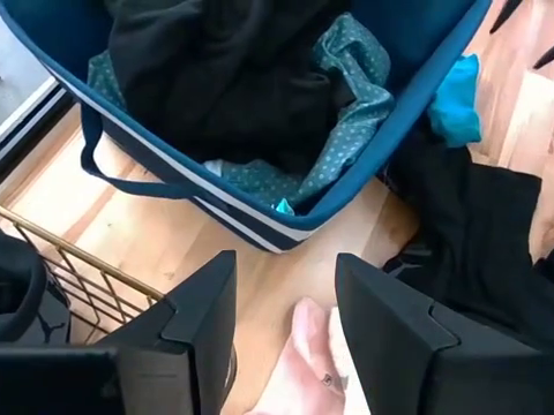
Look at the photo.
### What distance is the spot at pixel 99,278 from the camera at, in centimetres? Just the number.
30.6

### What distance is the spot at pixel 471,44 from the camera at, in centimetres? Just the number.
47.0

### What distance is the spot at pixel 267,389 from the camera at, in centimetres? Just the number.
27.7

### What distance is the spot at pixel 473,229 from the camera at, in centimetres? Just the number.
33.7

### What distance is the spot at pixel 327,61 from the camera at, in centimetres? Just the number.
32.7

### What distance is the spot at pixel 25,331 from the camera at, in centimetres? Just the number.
19.1

